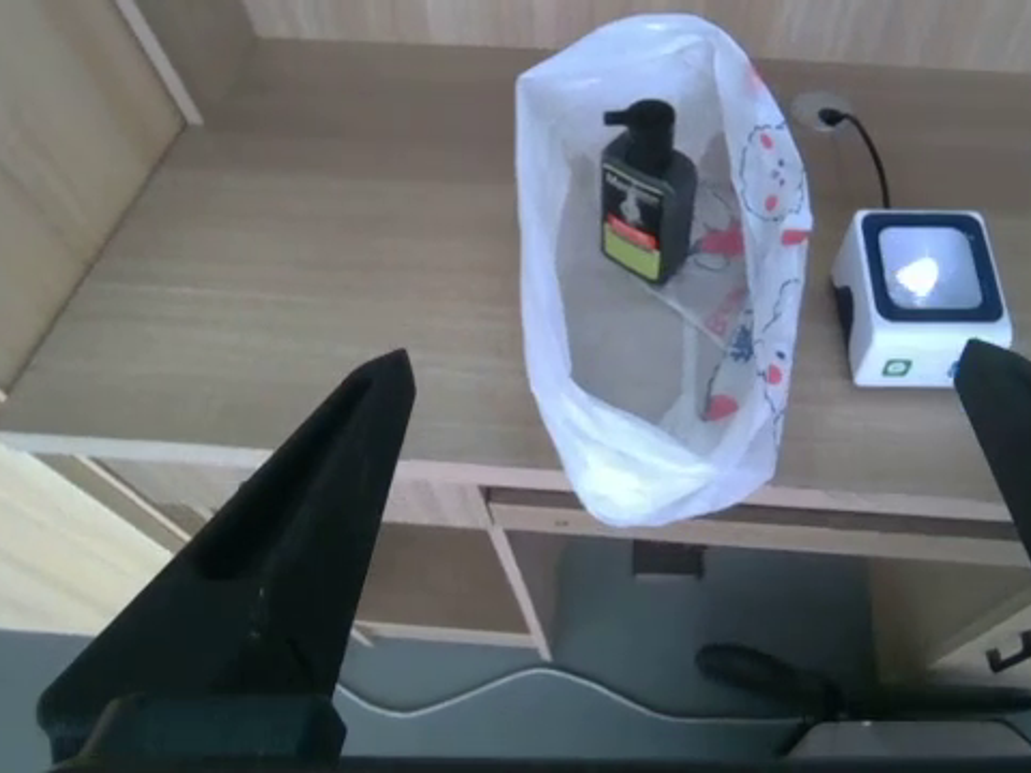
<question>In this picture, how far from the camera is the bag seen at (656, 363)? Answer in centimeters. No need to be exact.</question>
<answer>48 cm</answer>
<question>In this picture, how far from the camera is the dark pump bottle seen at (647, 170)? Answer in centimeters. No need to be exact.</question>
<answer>45 cm</answer>
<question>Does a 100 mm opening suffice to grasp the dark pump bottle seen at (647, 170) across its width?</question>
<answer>yes</answer>
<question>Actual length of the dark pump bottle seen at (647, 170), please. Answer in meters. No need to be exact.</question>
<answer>0.13 m</answer>
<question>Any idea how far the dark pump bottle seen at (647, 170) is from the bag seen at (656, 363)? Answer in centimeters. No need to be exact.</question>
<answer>12 cm</answer>
